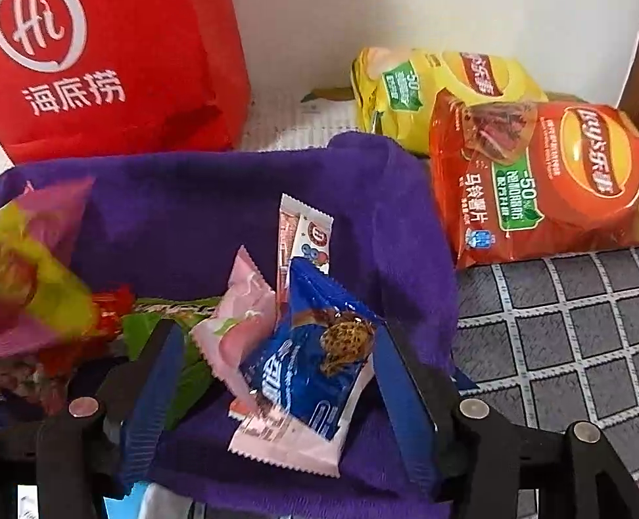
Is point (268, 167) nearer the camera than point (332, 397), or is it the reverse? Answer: Point (332, 397), I think.
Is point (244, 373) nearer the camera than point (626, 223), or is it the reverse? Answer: Point (244, 373), I think.
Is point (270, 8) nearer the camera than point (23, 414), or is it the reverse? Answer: Point (23, 414), I think.
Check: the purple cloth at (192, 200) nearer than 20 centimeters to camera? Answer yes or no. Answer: No
